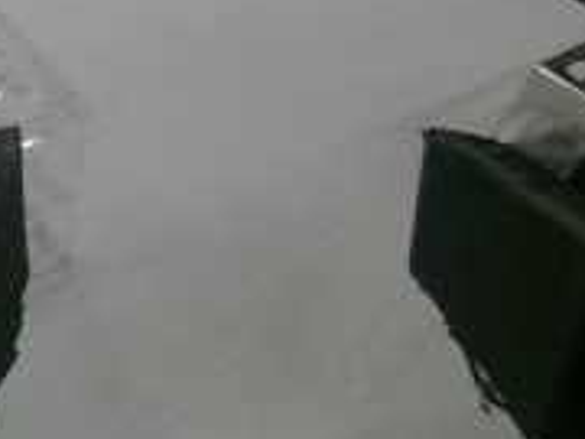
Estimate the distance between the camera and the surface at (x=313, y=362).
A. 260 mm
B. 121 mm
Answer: A. 260 mm
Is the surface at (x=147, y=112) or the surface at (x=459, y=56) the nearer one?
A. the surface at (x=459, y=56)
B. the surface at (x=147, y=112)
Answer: B. the surface at (x=147, y=112)
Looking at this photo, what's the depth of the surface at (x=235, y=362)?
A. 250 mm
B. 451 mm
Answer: A. 250 mm
